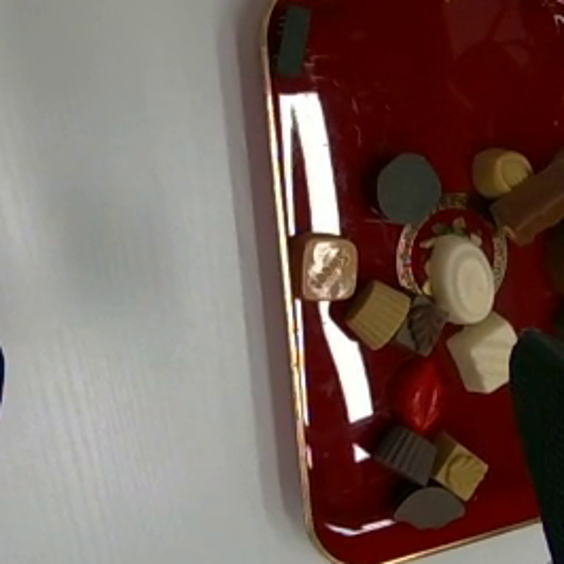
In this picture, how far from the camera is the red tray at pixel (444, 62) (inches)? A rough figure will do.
Maybe 14 in.
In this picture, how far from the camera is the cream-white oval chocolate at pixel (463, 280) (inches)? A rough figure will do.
Maybe 14 in.
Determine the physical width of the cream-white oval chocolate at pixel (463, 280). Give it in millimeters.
Around 27 mm across.
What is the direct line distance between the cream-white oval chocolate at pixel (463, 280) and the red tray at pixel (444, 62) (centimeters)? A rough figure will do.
About 9 cm, straight-line.
